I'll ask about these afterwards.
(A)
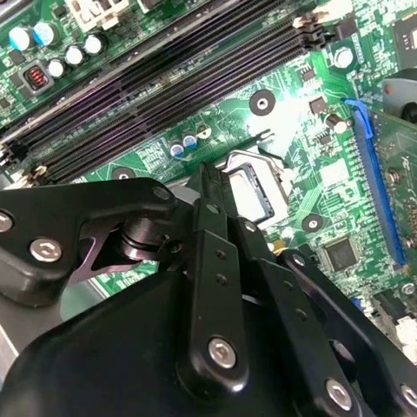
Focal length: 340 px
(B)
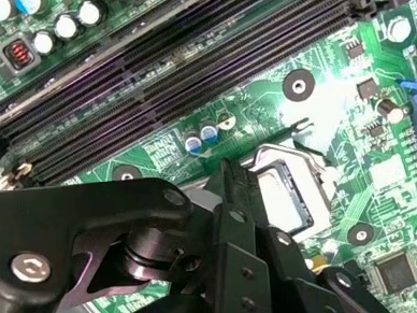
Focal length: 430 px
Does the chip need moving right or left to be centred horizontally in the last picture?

left

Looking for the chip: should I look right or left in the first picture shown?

right

